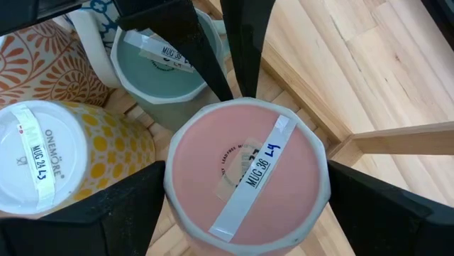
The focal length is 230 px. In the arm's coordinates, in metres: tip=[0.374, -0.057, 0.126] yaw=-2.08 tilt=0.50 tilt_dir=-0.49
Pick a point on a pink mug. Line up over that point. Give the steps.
Pink mug: pixel (247, 174)
Going straight down, the gripper lands at: (248, 169)
Error right in the picture ≈ -0.001 m
Error up in the picture ≈ -0.002 m
Picture right, in the arm's axes = (cos(yaw), sin(yaw)) = (cos(-2.08), sin(-2.08)) = (-0.487, -0.873)
Picture up, in the arm's axes = (-sin(yaw), cos(yaw)) = (0.873, -0.487)
Move = error right × picture right + error up × picture up = -0.001 × (-0.487, -0.873) + (-0.002) × (0.873, -0.487) = (-0.001, 0.002) m
Target = tip + move = (0.374, -0.057) + (-0.001, 0.002) = (0.373, -0.055) m
Length of the move = √((-0.001)² + 0.002²) = 0.002 m
Lined up already (within 0.02 m)? 0.002 < 0.02, so yes
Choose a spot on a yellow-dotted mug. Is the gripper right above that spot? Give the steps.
Yellow-dotted mug: pixel (64, 160)
Going straight down, the gripper lands at: (248, 169)
Error right in the picture ≈ -0.104 m
Error up in the picture ≈ 0.004 m
Picture right, in the arm's axes = (cos(yaw), sin(yaw)) = (cos(-2.08), sin(-2.08)) = (-0.487, -0.873)
Picture up, in the arm's axes = (-sin(yaw), cos(yaw)) = (0.873, -0.487)
Move = error right × picture right + error up × picture up = -0.104 × (-0.487, -0.873) + 0.004 × (0.873, -0.487) = (0.054, 0.089) m
Target = tip + move = (0.374, -0.057) + (0.054, 0.089) = (0.428, 0.032) m
Length of the move = √(0.054² + 0.089²) = 0.104 m
Lined up (within 0.02 m)? 0.104 ≥ 0.02, so no
